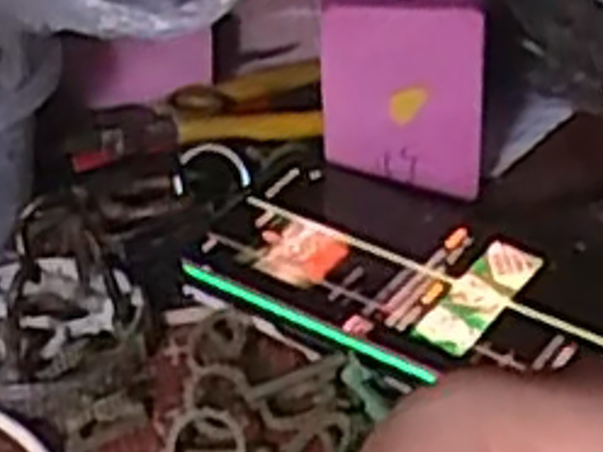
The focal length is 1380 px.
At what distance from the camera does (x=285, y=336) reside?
0.424 meters

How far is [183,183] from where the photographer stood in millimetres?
494

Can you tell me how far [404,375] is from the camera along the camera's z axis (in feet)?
1.329

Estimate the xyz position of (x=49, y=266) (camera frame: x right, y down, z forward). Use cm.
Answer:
(-8.4, 1.3, 45.5)

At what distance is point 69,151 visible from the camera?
509 mm

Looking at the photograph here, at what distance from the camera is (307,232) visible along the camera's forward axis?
0.457 meters

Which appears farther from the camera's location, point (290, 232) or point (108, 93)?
point (108, 93)

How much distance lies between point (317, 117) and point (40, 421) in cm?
18.8

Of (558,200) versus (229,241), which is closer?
(229,241)

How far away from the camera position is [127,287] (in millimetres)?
452

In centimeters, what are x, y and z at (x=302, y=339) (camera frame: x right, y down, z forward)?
(0.0, 3.4, 41.9)

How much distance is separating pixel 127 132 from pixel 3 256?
0.083 meters

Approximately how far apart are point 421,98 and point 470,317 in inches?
3.62

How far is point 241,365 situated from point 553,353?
92 mm

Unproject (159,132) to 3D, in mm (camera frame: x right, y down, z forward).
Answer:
(-54, -36, 523)

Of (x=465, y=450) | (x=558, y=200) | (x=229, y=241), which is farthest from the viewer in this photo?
(x=558, y=200)

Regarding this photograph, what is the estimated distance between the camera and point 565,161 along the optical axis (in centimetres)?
53.2

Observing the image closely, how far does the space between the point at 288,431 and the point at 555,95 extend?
226 mm

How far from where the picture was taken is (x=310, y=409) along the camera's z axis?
1.290ft

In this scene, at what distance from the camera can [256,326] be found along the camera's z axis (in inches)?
17.01

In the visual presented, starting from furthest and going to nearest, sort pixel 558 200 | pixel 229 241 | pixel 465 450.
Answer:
pixel 558 200, pixel 229 241, pixel 465 450

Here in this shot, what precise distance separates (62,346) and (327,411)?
3.41 inches
